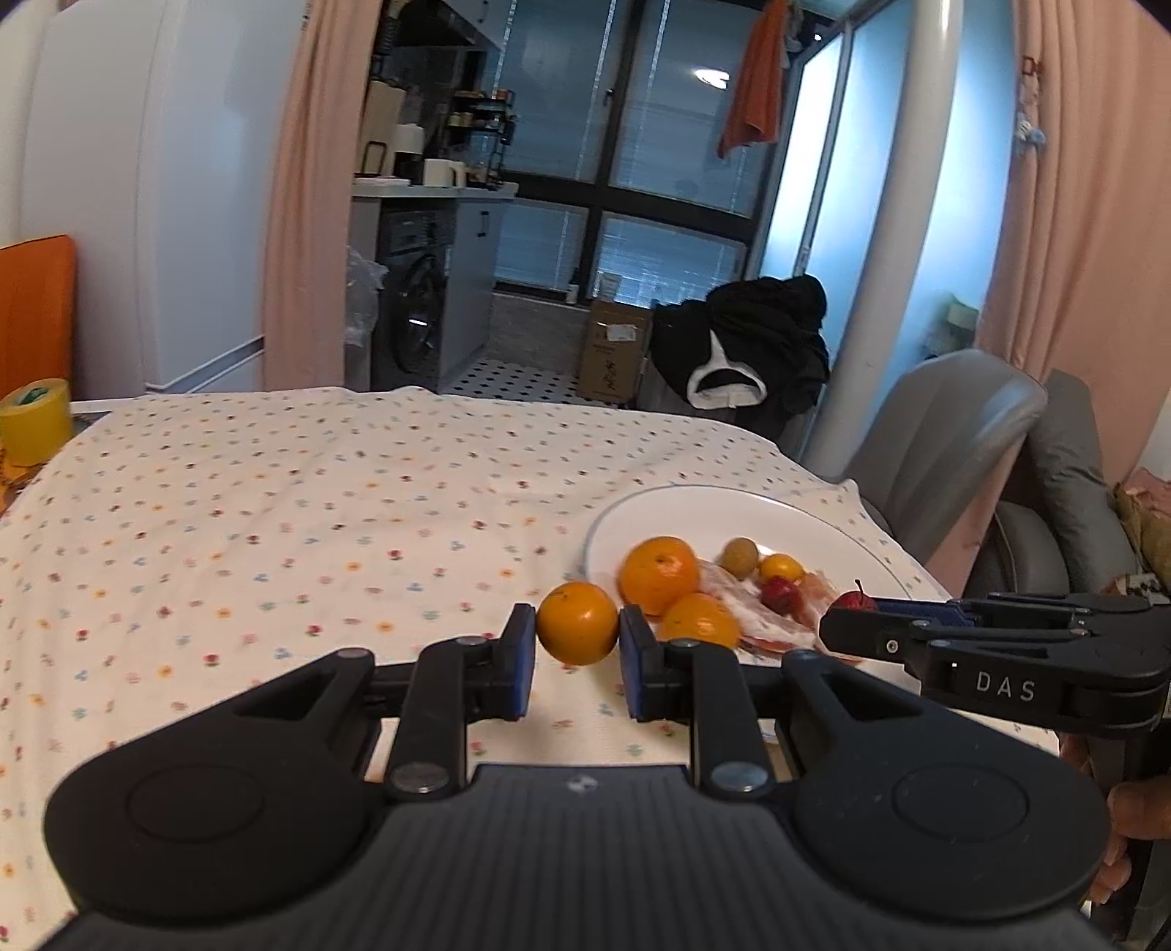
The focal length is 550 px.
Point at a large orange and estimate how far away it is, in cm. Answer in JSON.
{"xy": [660, 569], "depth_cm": 27.5}
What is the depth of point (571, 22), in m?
2.039
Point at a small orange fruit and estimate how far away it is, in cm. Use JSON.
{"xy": [575, 615], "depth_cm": 14.2}
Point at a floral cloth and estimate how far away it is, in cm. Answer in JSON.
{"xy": [201, 546], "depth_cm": 26.4}
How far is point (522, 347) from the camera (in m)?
2.792
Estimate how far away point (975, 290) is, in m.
1.022
